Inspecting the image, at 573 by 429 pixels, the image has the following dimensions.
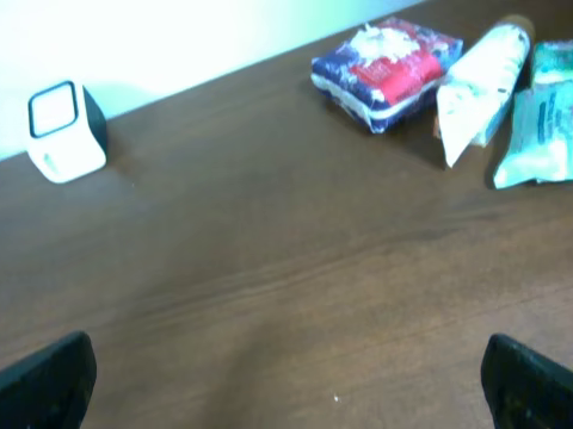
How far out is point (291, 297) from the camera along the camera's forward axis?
0.33m

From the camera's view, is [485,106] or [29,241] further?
[29,241]

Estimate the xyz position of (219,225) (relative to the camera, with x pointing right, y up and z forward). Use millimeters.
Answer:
(-71, -12, 405)

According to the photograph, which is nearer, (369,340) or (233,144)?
(369,340)

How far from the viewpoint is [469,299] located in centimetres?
28.7

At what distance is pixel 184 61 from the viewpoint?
1.989 feet

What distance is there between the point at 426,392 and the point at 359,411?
0.05 metres

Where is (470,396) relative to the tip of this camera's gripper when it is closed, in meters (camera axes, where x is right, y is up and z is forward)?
(0.119, -0.082, 0.152)

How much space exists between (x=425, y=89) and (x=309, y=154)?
13.9 centimetres

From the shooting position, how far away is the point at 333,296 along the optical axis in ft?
1.04

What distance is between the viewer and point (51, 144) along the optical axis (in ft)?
1.66

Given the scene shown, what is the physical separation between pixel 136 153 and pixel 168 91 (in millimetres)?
148

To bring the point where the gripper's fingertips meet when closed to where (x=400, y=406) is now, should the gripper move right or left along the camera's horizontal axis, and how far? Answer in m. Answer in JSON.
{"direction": "right", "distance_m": 0.076}

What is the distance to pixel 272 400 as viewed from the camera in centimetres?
27.7

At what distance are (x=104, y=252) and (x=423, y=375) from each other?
34.5 cm

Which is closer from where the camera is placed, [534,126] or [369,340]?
[369,340]

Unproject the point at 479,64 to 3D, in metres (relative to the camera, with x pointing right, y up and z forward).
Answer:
(0.191, 0.149, 0.382)

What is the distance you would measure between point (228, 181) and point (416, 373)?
28.3cm

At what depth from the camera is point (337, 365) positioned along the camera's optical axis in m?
0.28

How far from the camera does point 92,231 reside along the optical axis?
0.46 m

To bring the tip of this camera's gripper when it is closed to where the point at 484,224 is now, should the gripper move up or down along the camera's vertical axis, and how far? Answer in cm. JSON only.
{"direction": "up", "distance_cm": 2.6}

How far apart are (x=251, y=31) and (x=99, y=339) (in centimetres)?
48.4

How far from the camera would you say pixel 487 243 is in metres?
0.31

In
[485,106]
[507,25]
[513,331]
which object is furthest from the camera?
[507,25]

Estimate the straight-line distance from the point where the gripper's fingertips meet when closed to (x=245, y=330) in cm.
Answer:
23.5

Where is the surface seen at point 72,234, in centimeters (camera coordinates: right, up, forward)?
(-25.9, -2.4, 46.4)

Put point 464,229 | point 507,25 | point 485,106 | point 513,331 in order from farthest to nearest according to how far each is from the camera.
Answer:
1. point 507,25
2. point 485,106
3. point 464,229
4. point 513,331
